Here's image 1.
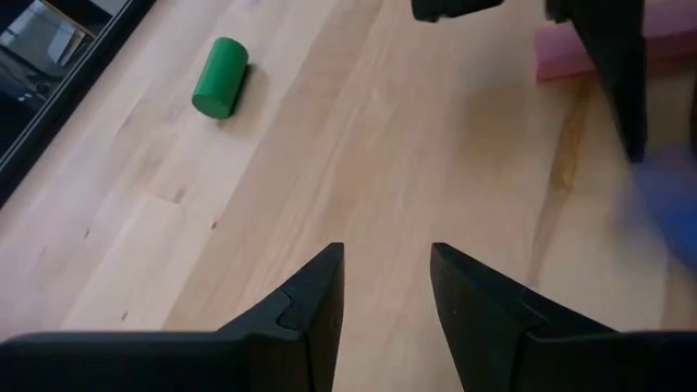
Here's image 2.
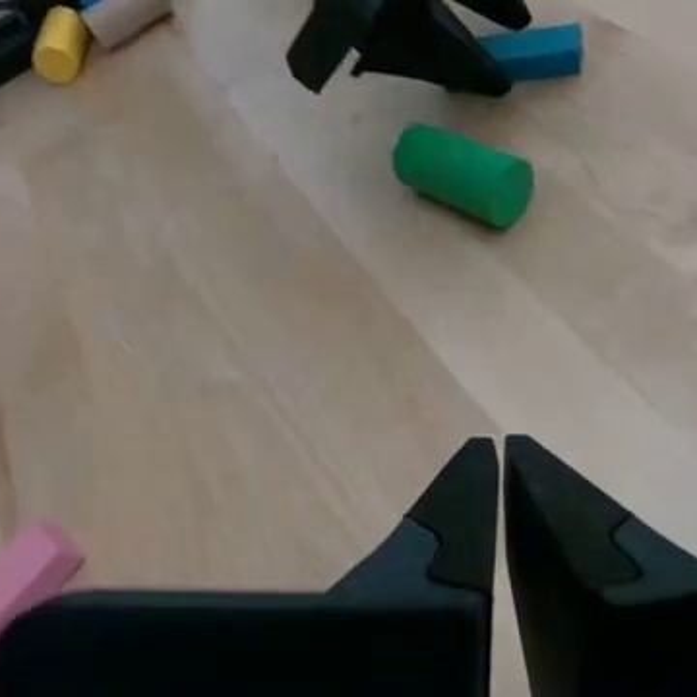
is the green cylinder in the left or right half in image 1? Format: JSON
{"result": "left"}
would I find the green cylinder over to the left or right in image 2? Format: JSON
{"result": "right"}
